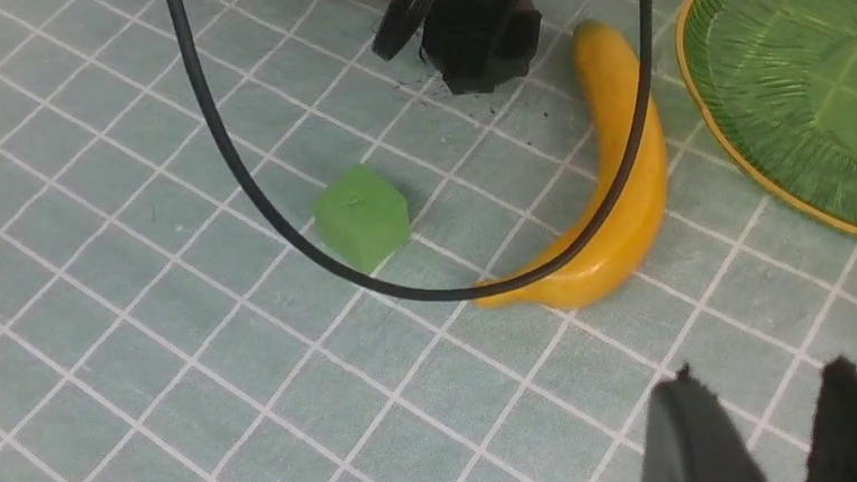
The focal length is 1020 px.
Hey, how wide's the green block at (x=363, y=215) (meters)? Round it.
About 0.05m.
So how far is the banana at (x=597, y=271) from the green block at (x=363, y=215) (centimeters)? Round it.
About 12cm.
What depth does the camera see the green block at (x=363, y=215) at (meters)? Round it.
About 0.51m.
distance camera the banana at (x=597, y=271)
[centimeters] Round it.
About 48cm.
